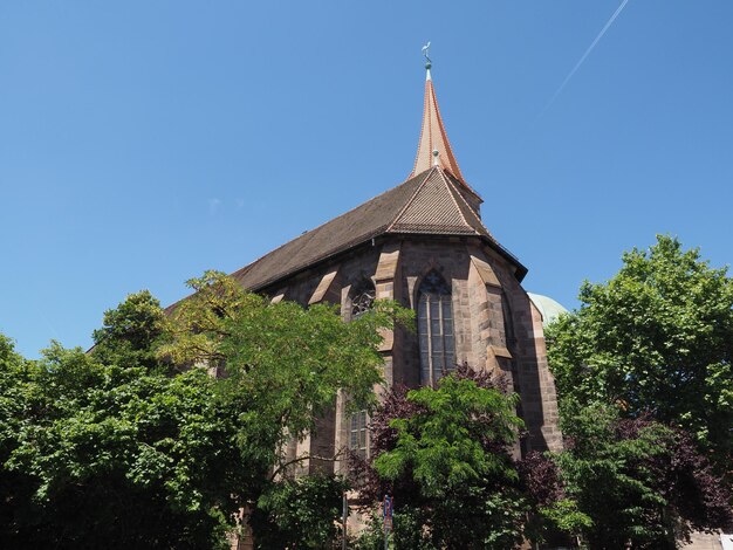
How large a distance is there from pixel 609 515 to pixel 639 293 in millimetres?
10066

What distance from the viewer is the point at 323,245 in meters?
23.8

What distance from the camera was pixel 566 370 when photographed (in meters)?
24.4

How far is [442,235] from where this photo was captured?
1905cm

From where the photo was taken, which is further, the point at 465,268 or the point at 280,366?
the point at 465,268

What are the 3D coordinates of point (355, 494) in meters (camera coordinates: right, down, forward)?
(-0.29, 5.79, 14.81)

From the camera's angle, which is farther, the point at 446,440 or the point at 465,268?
the point at 465,268

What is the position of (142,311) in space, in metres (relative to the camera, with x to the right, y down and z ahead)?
(-9.46, 1.56, 23.69)

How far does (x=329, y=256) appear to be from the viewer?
20.6 m

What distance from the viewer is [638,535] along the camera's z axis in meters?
13.6

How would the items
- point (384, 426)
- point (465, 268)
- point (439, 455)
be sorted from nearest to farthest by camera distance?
1. point (439, 455)
2. point (384, 426)
3. point (465, 268)

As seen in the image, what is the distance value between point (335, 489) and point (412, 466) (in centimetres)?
177

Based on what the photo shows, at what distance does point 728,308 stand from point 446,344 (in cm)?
1115

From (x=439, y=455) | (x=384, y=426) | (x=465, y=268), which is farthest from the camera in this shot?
(x=465, y=268)

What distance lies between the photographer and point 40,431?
11.9 meters

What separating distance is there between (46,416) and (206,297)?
16.2 ft

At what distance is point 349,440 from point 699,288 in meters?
14.2

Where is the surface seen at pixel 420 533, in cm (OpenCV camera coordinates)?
(113, 537, 1167)

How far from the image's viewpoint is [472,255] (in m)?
19.0

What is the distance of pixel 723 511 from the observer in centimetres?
1440

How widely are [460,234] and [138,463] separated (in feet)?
39.8

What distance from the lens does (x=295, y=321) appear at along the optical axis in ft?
39.3
